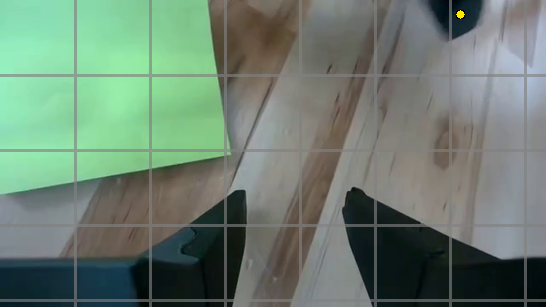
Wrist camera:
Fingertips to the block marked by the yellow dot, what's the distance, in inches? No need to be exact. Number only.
4

